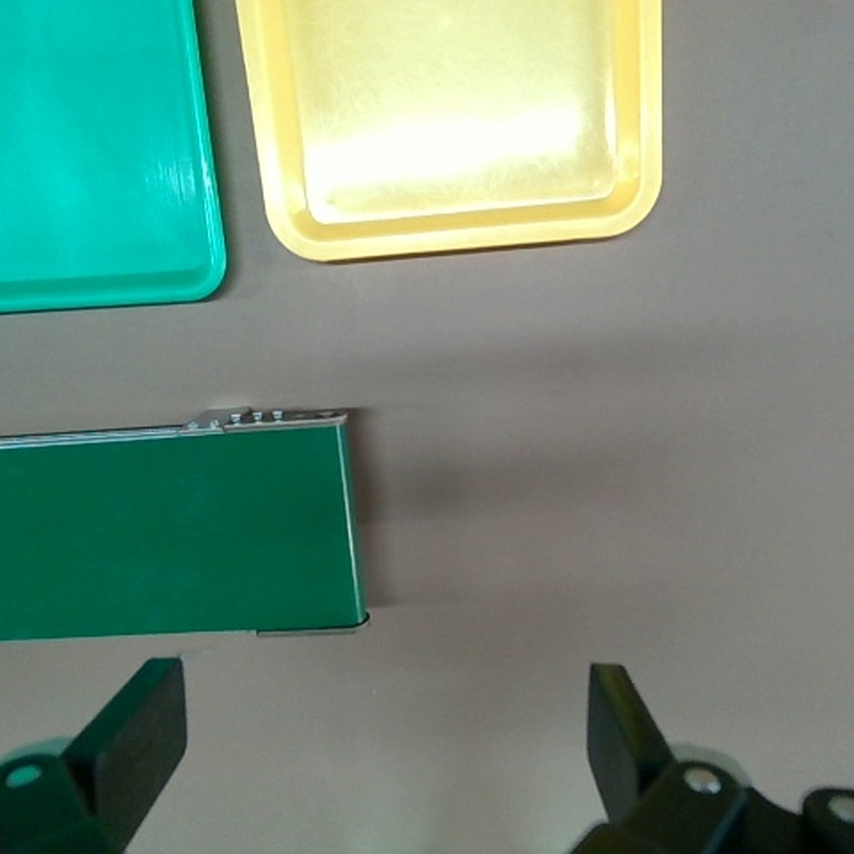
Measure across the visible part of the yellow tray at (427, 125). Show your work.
Real size ≈ 26.4 cm
Edges: (257, 129), (660, 129)
Size in the image = 660 - 257 = 403 px
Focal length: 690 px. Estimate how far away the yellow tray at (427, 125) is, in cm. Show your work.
Depth = focal length · real size / size in the image = 690 · 26.4 / 403 = 45.2 cm
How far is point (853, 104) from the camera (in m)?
0.459
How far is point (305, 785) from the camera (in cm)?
62.0
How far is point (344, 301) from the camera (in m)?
0.506
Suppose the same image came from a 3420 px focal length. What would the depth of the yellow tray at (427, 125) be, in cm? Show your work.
Depth = focal length · real size / size in the image = 3420 · 26.4 / 403 = 224.0 cm
